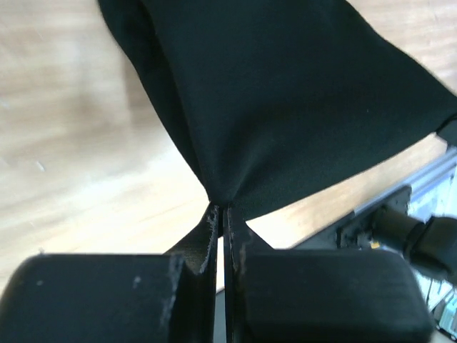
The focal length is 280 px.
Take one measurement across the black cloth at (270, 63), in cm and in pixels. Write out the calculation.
Real size ~ 17.1 cm
Edge pixels: (163, 124), (358, 14)
Size in the image = sqrt((358 - 163)**2 + (124 - 14)**2) = 224 px
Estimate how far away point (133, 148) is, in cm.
21.8
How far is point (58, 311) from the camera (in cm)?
3.0
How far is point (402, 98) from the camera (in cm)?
17.0
